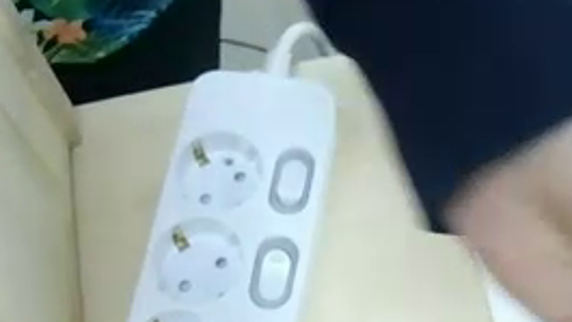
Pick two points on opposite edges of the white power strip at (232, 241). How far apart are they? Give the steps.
Physical size ≈ 7.3 cm
Endpoints: (154, 224), (312, 259)
Apparent size = √((312 - 154)² + (259 - 224)²) = 162 px
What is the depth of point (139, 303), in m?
0.333
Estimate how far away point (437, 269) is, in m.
0.352
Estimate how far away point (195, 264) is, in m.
0.332
